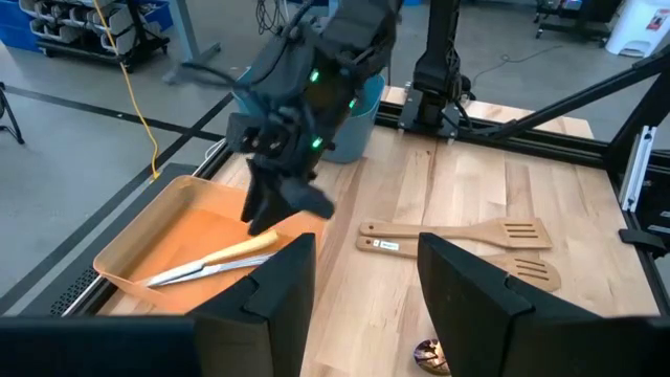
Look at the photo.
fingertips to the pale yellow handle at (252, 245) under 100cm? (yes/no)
yes
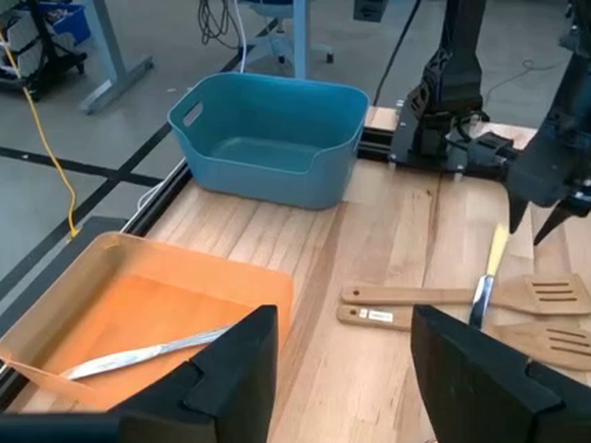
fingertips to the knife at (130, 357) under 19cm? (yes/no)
no
